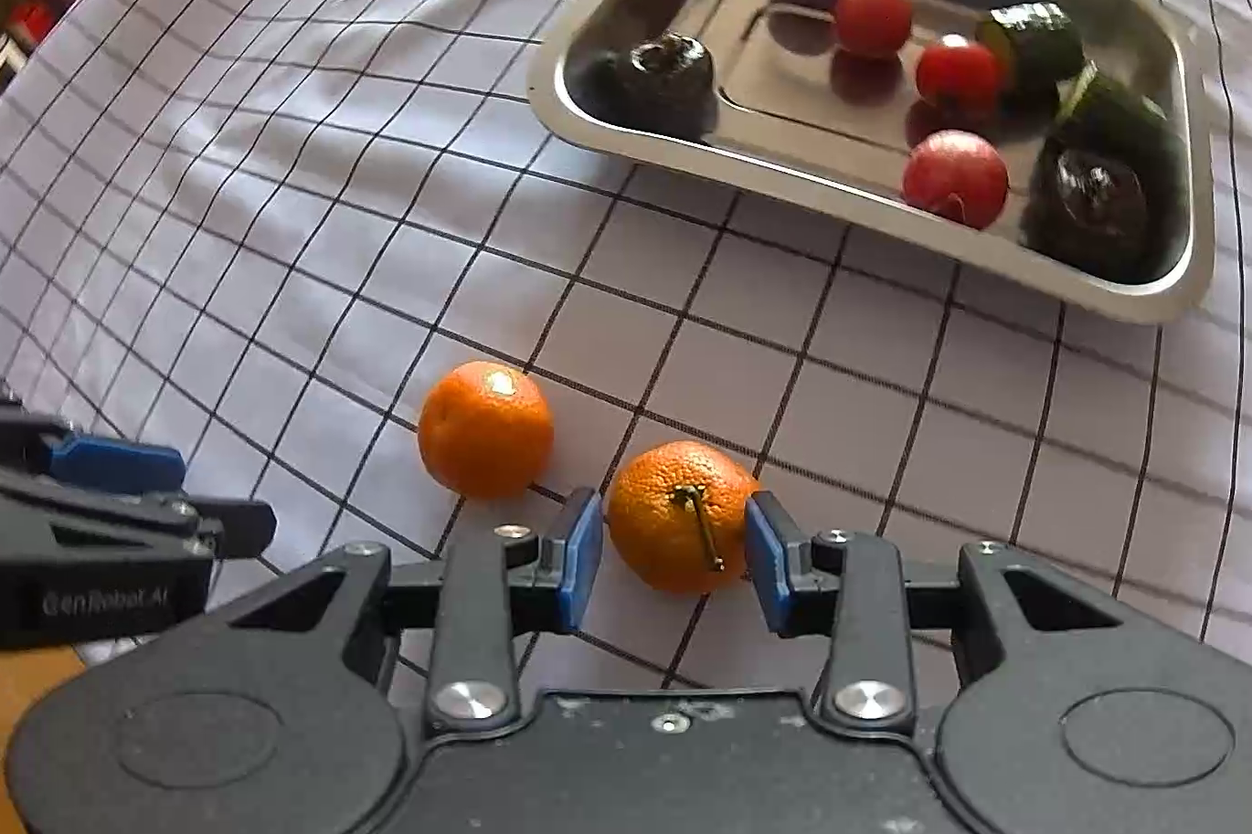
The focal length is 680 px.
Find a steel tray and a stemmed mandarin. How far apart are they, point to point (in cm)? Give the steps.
Steel tray: at (1200, 249), depth ~ 17.9 cm
Stemmed mandarin: at (683, 516), depth ~ 16.8 cm
Difference across the image ~ 19.1 cm
Depth difference = 17.9 - 16.8 = 1.1 cm
Distance = sqrt(difference across the image**2 + depth difference**2) = sqrt(19.1**2 + 1.1**2) = 19.1 cm
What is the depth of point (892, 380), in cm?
20.9
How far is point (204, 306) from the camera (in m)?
0.257
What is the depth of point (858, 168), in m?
0.242
